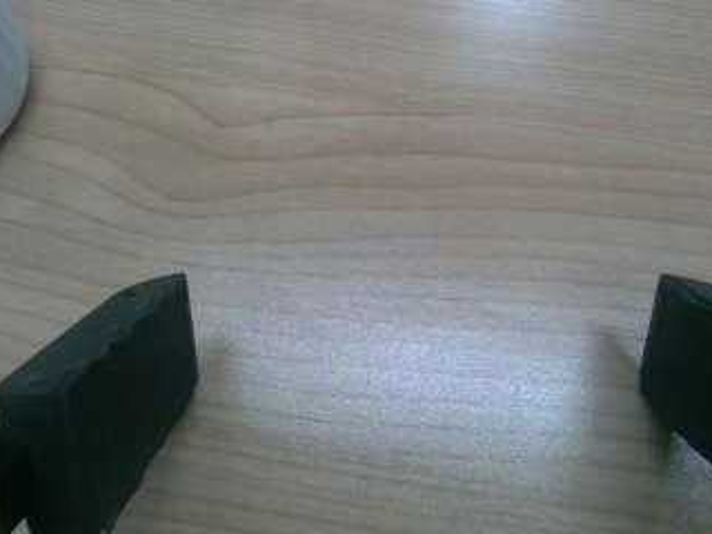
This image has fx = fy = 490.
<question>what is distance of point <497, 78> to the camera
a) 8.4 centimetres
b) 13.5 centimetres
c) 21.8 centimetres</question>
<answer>b</answer>
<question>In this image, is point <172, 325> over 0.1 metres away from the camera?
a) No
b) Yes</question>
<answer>a</answer>
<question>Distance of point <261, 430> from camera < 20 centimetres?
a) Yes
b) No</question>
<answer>a</answer>
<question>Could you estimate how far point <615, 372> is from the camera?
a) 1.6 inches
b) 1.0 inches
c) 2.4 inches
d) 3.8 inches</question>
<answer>d</answer>
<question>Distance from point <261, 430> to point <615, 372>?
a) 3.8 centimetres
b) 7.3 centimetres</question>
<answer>b</answer>
